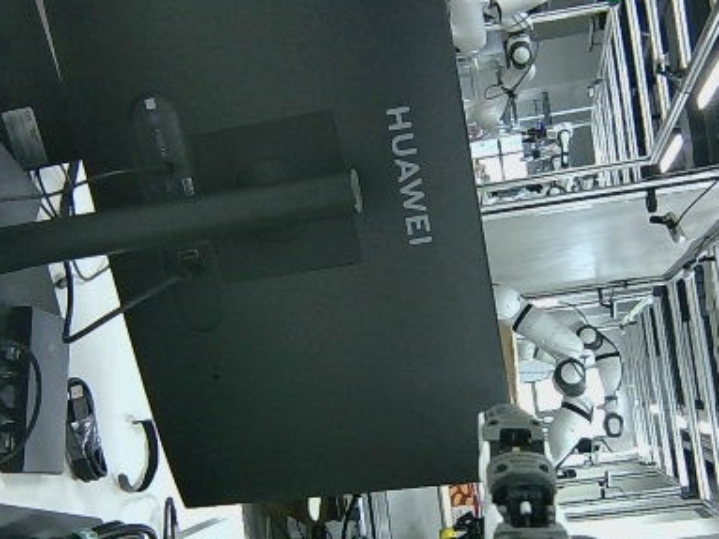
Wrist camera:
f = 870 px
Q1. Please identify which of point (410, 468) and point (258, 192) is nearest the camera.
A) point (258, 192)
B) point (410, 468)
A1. A) point (258, 192)

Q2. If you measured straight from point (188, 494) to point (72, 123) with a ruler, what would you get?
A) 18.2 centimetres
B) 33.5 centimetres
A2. B) 33.5 centimetres

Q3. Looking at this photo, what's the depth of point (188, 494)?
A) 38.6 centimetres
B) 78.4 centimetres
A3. B) 78.4 centimetres

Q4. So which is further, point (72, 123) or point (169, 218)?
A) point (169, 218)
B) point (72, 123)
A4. B) point (72, 123)

